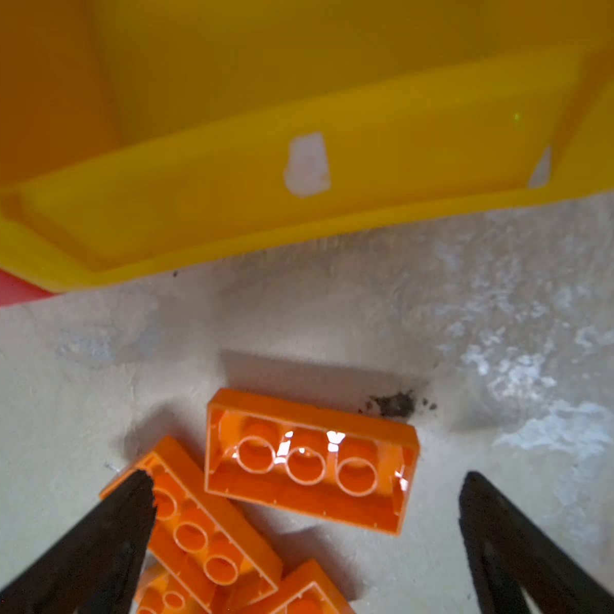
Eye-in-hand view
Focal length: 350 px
Cutting the print down the middle and keeping only the right piece, would you still have most of the yellow bin @ (194, 96)? -> no
Which vertical rule-of-thirds line is the yellow bin @ (194, 96) farther from: left or right? -> right
